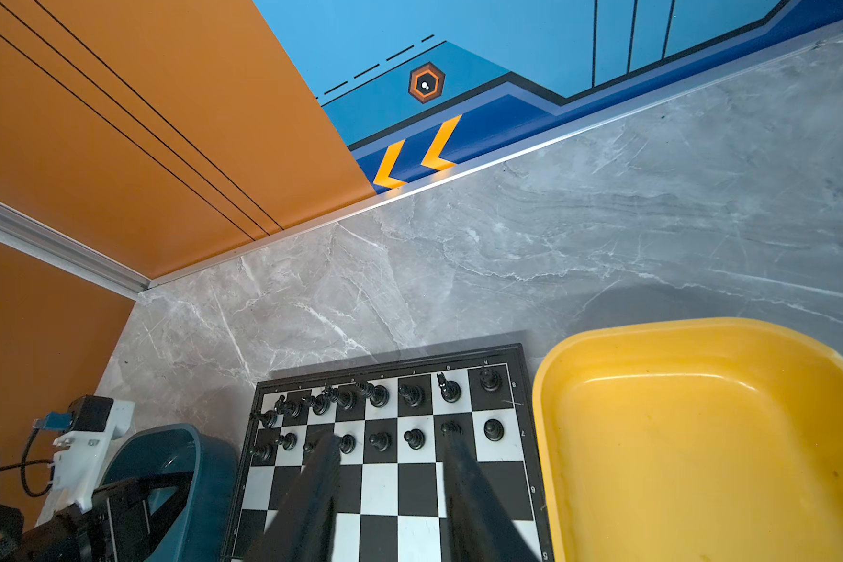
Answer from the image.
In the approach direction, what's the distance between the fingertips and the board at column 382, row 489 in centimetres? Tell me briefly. 10.8 cm from the fingertips.
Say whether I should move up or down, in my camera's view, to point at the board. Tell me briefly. Direction: down.
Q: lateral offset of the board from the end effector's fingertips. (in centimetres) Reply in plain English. 0.4 cm to the left to line up with the board.
